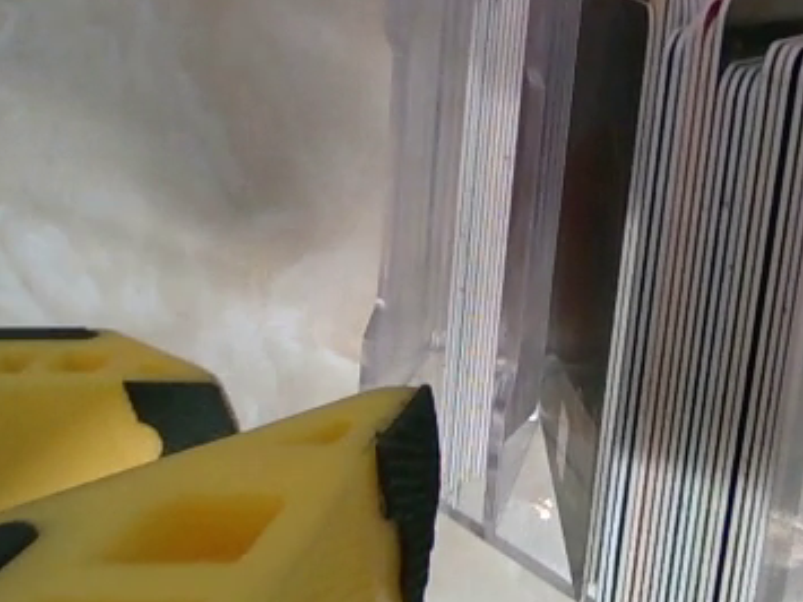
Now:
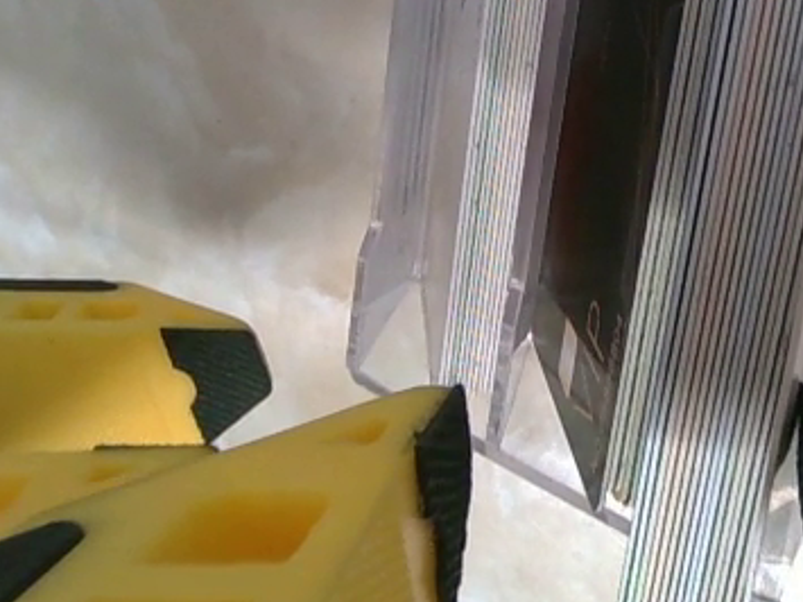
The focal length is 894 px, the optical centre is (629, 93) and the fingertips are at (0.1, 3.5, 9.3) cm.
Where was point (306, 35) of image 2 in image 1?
[321, 104]
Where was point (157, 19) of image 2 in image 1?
[188, 90]
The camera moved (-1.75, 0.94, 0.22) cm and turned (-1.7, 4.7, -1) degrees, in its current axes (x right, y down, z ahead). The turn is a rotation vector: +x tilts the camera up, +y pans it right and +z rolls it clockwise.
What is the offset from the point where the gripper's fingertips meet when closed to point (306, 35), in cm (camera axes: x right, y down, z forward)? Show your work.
Match in image 1: (321, 104)
Lens distortion: small
Without the rotation = (321, 104) rotated by (1.7, -4.7, 1) degrees = (236, 71)
Parallax in x = 236 - 306 = -70 px
Pixels from centre = 236 - 629 = -393 px
Depth = (focal length · move right - pixels from centre · move ahead) / parallax = (894 · (-1.75) - (-393) · 0.22) / (-70) = (-1564.5 - (-86.46)) / (-70) = -1478.04 / (-70) = 21.1 cm
Right of the camera = (x - centre x) · depth / focal length = (306 - 629) · 21.1 / 894 = -7.6 cm
Down from the camera = (y - centre y) · depth / focal length = (35 - 93) · 21.1 / 894 = -1.4 cm
From the fingertips = (right, down, depth) - fingertips = (-7.6, -1.4, 21.1) - (0.1, 3.5, 9.3) = (-7.7, -4.9, 11.8) cm
If I closed now, would that point be between the fingertips? no
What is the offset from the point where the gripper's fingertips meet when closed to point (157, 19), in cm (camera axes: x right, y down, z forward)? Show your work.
Match in image 1: (188, 90)
Lens distortion: small
Without the rotation = (188, 90) rotated by (1.7, -4.7, 1) degrees = (93, 54)
Parallax in x = 93 - 157 = -64 px
Pixels from centre = 93 - 629 = -536 px
Depth = (focal length · move right - pixels from centre · move ahead) / parallax = (894 · (-1.75) - (-536) · 0.22) / (-64) = (-1564.5 - (-117.92)) / (-64) = -1446.58 / (-64) = 22.6 cm
Right of the camera = (x - centre x) · depth / focal length = (157 - 629) · 22.6 / 894 = -11.9 cm
Down from the camera = (y - centre y) · depth / focal length = (19 - 93) · 22.6 / 894 = -1.9 cm
From the fingertips = (right, down, depth) - fingertips = (-11.9, -1.9, 22.6) - (0.1, 3.5, 9.3) = (-12.0, -5.4, 13.3) cm
If I closed now, would that point be between the fingertips? no
